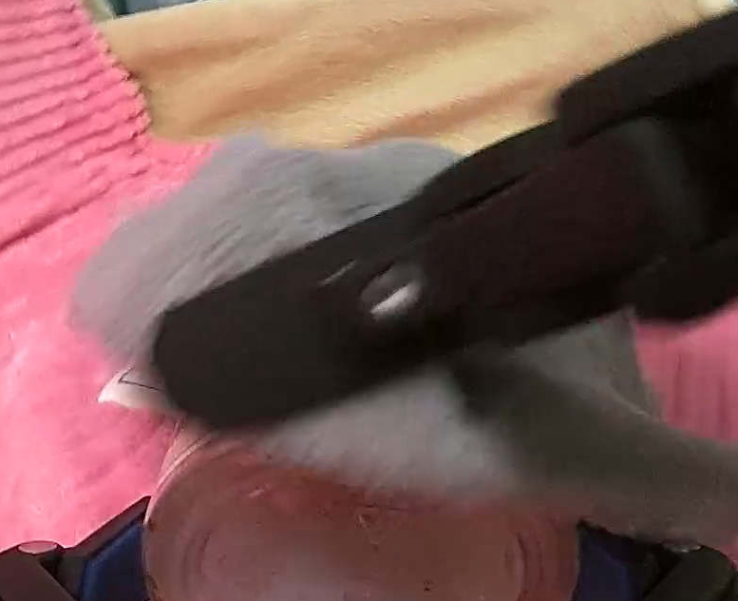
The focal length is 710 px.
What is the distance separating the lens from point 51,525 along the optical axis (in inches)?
7.53

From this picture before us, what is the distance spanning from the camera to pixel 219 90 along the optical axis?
0.608 m

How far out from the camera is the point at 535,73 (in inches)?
19.89

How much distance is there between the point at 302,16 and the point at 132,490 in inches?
17.70

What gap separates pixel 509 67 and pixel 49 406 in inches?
16.16

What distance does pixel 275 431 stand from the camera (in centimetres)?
8.7

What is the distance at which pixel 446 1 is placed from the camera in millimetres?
500

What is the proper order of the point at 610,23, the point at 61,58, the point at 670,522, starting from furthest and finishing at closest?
the point at 61,58 > the point at 610,23 > the point at 670,522

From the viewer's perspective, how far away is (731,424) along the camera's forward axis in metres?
0.217

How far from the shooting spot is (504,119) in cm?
53.3

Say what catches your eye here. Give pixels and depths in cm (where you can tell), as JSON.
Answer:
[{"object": "yellow cover", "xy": [411, 47], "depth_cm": 53.1}, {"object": "clear plastic jar", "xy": [364, 579]}, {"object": "cloth", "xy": [601, 436]}]

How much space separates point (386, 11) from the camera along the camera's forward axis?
521 millimetres

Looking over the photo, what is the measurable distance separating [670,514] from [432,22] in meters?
0.488

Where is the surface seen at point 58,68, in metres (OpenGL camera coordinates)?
(-0.268, 0.204, -0.543)

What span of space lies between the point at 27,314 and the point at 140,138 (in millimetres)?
316

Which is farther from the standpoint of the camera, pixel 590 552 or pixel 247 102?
pixel 247 102

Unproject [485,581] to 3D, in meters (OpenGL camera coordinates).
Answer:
(0.020, -0.046, -0.109)

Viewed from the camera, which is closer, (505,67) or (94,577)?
(94,577)
